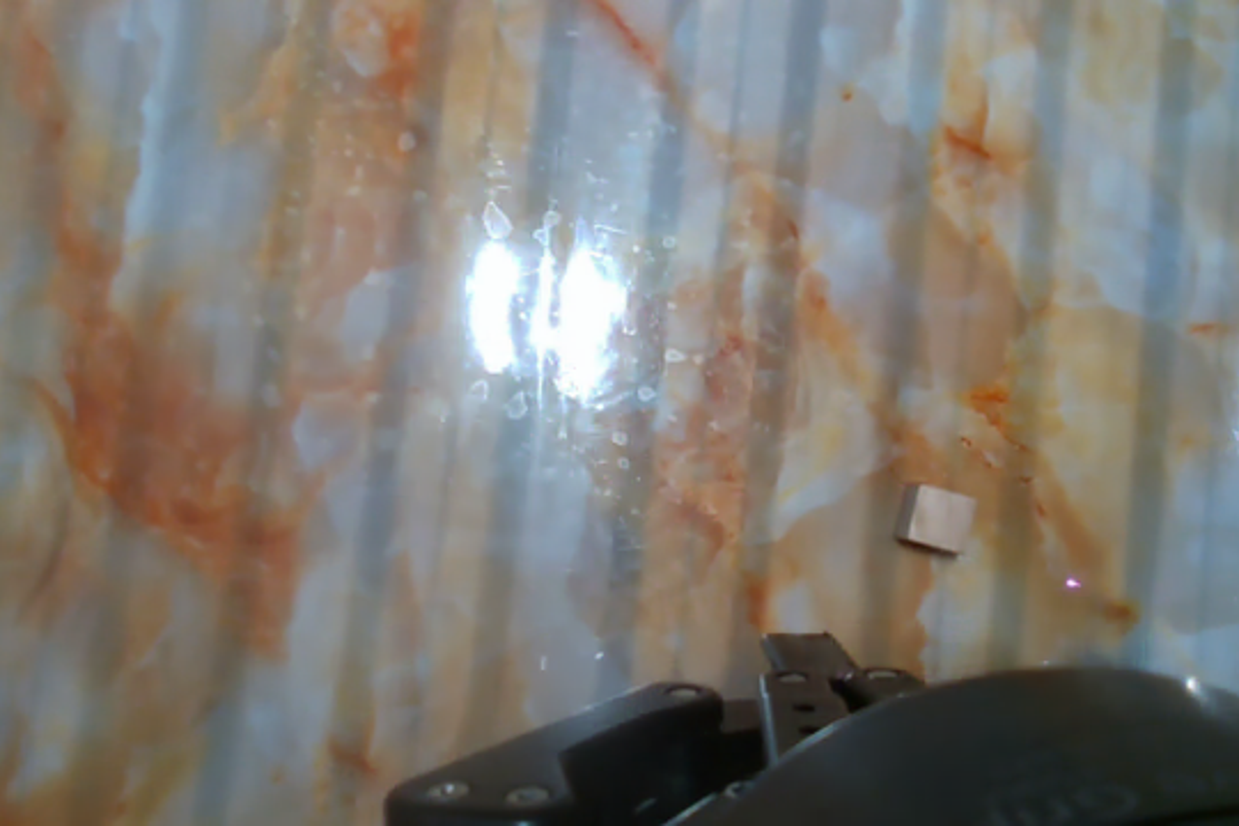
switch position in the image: not visible
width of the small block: 23mm
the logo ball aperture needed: no logo ball visible
